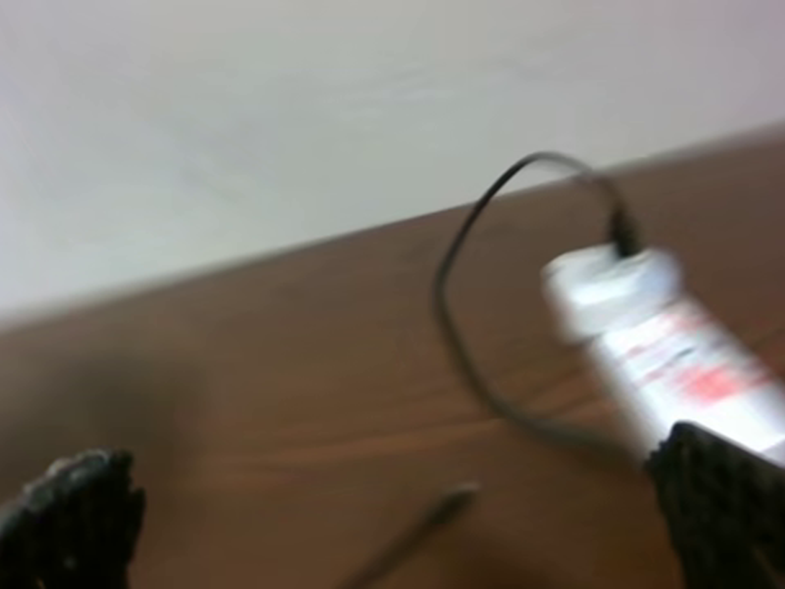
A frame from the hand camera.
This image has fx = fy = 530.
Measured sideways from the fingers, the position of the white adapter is 16.0 centimetres right.
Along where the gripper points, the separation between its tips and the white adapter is 16.4 centimetres.
